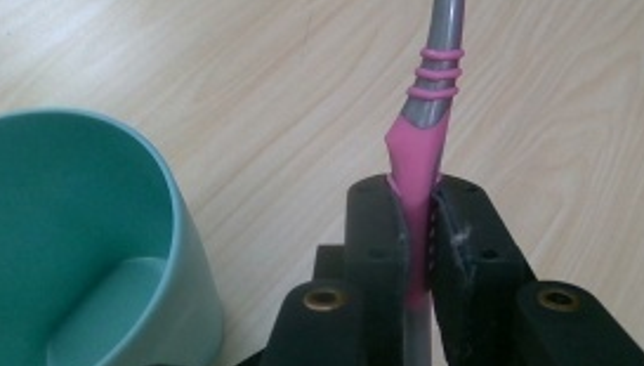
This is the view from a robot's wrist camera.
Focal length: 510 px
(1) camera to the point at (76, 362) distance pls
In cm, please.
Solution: 21.6
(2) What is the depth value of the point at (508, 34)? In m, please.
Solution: 0.313
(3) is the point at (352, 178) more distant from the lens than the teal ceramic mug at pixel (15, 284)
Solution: yes
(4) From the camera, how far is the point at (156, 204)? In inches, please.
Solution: 7.4
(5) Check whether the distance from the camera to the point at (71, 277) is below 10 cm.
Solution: no
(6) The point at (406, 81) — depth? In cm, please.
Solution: 29.4
